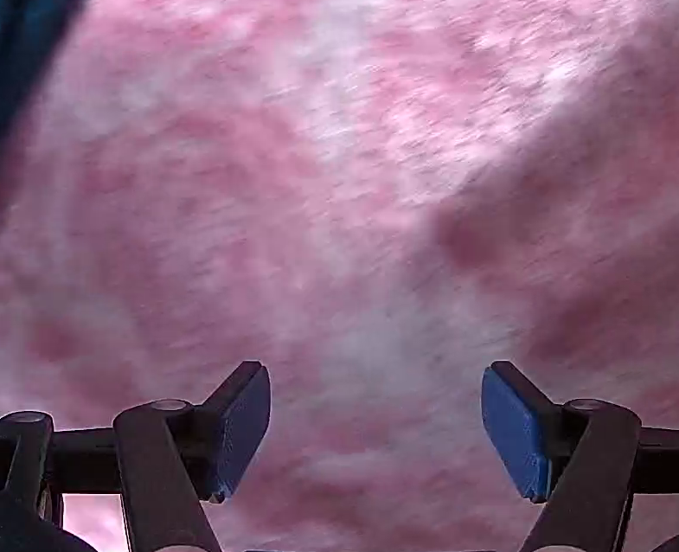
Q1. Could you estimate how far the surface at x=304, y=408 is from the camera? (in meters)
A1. The camera is 0.207 meters from the surface at x=304, y=408.

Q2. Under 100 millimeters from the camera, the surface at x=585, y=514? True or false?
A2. True

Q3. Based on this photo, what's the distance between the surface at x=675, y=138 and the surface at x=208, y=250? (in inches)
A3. They're about 6.0 inches apart.

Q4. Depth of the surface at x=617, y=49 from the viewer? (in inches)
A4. The surface at x=617, y=49 sits about 6.3 inches away.

